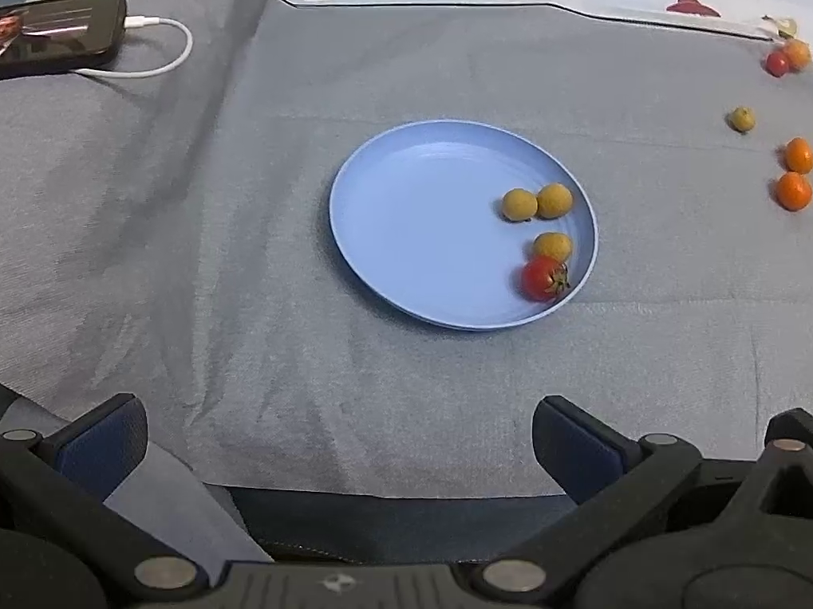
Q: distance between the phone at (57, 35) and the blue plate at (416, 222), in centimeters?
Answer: 28.0 cm
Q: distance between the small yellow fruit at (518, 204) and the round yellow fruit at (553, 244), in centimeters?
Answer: 4.5 cm
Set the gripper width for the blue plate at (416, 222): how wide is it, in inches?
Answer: 7.7 in
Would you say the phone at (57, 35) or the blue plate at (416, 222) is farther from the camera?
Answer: The blue plate
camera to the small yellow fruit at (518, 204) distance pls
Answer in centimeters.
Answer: 42.5 cm
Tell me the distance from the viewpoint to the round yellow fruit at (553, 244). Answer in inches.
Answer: 15.6 in
